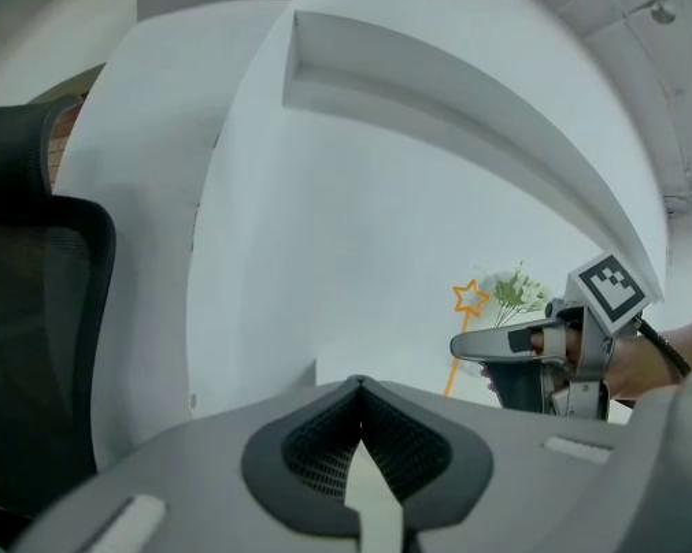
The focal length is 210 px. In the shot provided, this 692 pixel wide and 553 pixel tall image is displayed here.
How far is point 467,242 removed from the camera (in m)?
0.48

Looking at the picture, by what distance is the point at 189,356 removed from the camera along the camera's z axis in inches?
9.40

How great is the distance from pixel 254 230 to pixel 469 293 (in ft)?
1.79

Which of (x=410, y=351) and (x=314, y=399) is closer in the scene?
(x=314, y=399)

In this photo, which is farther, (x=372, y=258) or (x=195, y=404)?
(x=372, y=258)

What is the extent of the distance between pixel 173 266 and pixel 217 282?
88 millimetres

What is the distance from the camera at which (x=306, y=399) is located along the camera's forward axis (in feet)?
0.28

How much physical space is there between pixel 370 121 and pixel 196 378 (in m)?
0.62

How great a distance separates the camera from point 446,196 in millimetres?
466

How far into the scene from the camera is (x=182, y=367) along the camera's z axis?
0.23 meters

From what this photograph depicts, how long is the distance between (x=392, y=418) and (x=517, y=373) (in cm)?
17.2

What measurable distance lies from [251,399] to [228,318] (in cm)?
22.6

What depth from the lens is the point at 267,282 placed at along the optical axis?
16.86 inches

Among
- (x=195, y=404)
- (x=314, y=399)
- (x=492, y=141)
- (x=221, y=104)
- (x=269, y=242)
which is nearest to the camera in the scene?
(x=314, y=399)

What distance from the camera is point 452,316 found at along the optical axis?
0.49 meters

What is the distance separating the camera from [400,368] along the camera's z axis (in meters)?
0.46

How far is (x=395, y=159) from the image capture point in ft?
1.46

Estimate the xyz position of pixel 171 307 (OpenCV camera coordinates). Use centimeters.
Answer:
(-22.8, 4.0, 22.7)

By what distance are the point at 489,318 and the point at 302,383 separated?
515mm

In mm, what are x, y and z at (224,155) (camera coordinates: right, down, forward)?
(-172, -169, 245)

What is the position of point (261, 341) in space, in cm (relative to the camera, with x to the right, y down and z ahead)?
(-19.0, 14.5, 43.4)

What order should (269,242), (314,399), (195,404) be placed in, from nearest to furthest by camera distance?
(314,399) < (195,404) < (269,242)

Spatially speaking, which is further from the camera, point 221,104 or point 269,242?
point 269,242
